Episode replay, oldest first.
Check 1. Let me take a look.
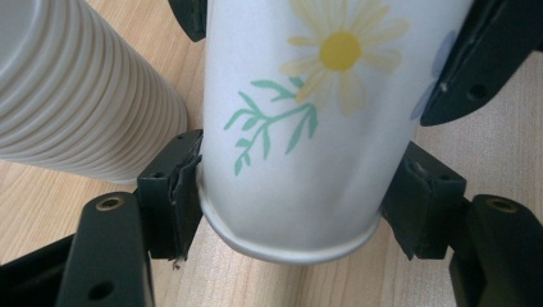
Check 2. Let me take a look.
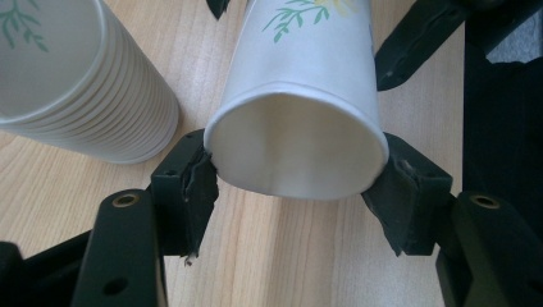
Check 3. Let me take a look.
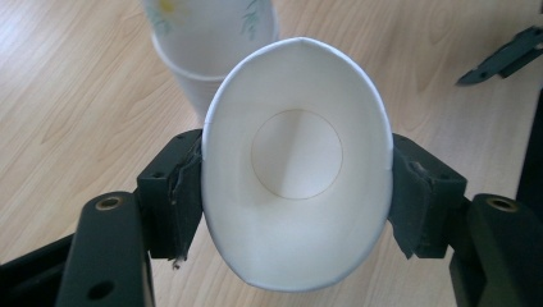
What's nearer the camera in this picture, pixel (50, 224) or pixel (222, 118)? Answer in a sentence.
That's pixel (222, 118).
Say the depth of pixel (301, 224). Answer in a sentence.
It's 10.2 cm away.
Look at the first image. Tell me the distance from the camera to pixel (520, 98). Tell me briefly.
About 15.0 cm.
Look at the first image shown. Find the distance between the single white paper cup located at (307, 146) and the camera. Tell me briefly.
Somewhere near 4.7 cm.
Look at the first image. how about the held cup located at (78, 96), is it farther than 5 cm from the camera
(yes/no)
yes
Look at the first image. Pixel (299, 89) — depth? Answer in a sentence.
It's 4.2 cm away.
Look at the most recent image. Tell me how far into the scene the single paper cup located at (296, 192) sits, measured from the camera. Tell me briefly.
11.2 cm or so.
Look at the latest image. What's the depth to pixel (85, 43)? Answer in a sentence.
Its depth is about 27.2 cm.
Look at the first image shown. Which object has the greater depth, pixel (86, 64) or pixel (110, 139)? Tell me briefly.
Looks like pixel (110, 139).
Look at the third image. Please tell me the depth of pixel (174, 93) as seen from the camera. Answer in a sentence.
That's 25.6 cm.
